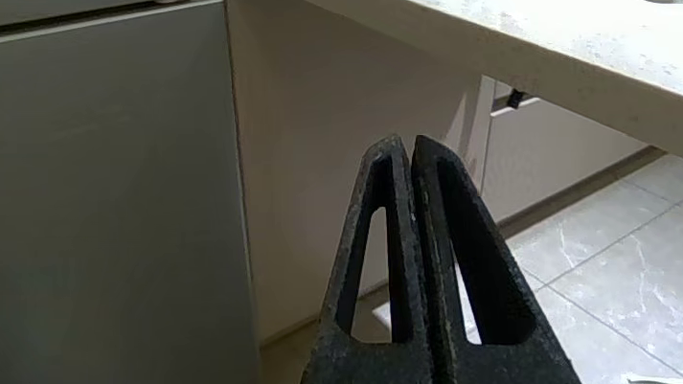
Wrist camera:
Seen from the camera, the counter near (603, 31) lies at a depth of 496mm.
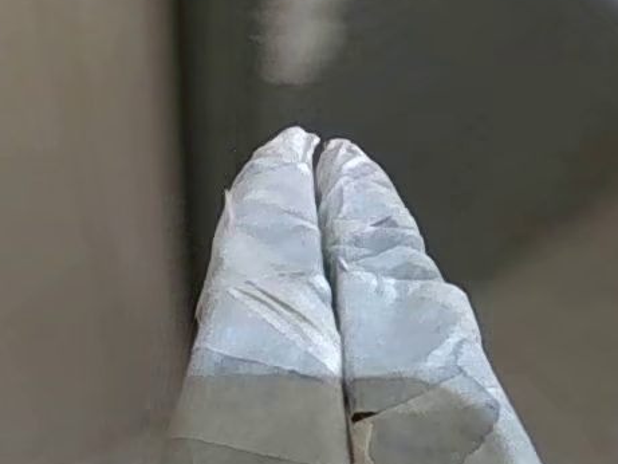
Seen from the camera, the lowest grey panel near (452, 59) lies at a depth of 662mm.
